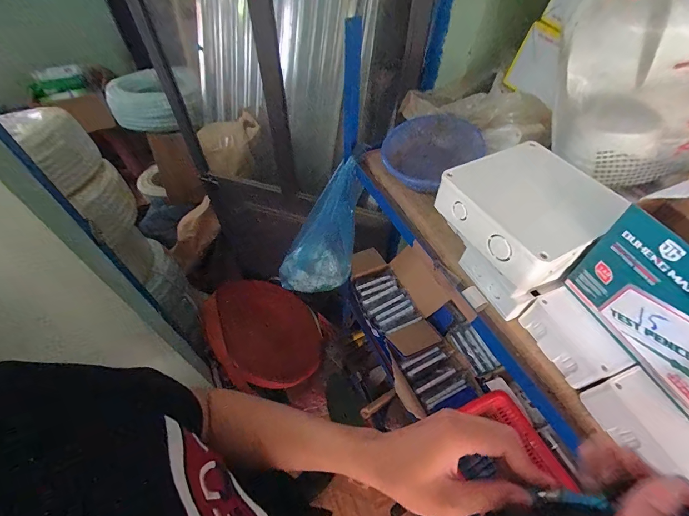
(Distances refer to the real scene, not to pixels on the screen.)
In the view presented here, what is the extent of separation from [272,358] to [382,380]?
62.6 centimetres

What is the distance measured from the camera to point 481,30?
614mm

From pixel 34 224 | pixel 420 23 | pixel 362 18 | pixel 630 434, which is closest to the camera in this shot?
pixel 630 434

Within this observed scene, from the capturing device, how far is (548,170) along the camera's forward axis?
42.7 cm

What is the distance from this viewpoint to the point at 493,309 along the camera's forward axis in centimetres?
43.3

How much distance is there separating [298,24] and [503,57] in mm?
889

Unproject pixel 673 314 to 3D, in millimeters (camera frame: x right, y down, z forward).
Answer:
(288, 49, 283)

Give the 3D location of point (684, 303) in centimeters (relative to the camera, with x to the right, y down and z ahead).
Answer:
(28.3, 3.8, 26.9)

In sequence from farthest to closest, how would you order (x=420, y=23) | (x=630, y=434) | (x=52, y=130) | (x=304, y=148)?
(x=304, y=148)
(x=52, y=130)
(x=420, y=23)
(x=630, y=434)

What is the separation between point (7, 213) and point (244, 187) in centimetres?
90.0

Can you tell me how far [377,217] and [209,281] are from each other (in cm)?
97.4

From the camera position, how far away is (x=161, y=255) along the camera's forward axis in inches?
47.42

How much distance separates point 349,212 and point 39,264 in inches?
22.26

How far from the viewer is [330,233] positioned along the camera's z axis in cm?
76.3

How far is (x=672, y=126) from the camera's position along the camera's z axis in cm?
37.4

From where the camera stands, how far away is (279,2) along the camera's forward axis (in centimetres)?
123.2

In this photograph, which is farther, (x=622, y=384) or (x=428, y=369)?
(x=428, y=369)

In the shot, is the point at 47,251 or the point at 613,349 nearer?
the point at 613,349

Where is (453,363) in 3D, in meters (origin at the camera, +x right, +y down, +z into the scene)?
(0.292, 0.283, 0.865)

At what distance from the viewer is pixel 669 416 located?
0.309 metres

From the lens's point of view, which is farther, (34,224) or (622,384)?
(34,224)

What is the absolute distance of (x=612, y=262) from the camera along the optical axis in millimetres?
320

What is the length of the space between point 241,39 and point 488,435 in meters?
1.944
